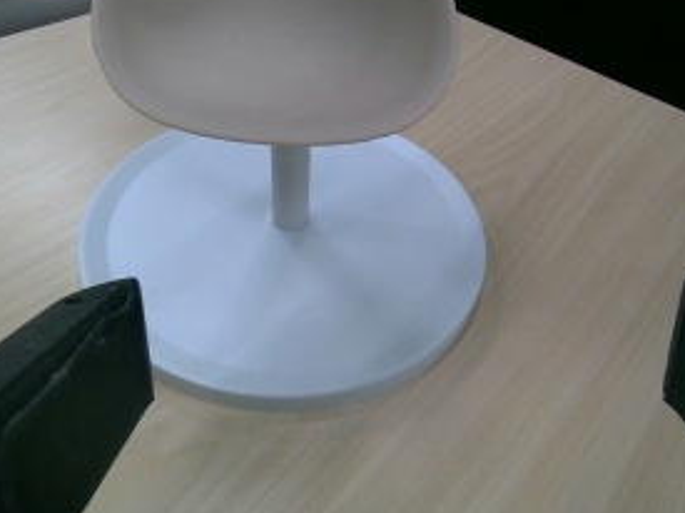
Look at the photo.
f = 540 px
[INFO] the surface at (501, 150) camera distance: 35.8 cm
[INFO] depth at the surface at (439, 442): 21.8 cm
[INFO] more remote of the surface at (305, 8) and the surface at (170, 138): The surface at (170, 138)
